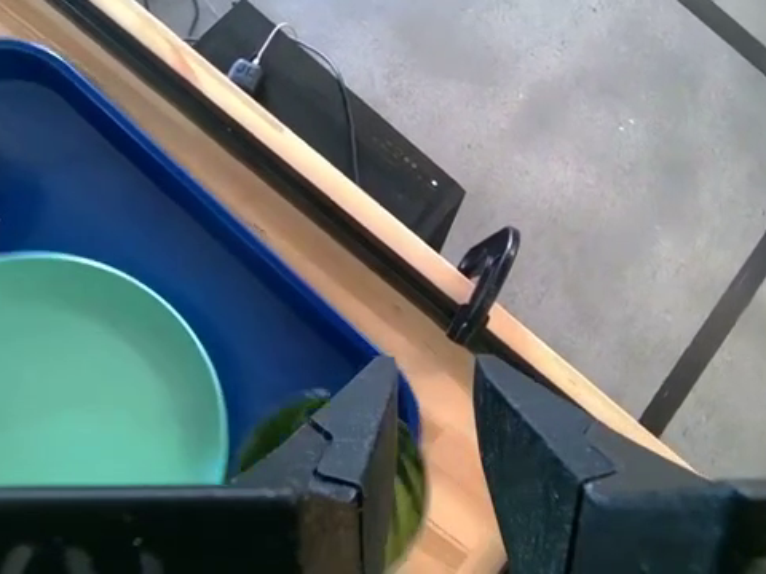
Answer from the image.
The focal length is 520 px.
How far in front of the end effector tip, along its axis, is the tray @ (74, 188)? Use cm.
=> 29.0 cm
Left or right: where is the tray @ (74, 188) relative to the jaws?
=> Left
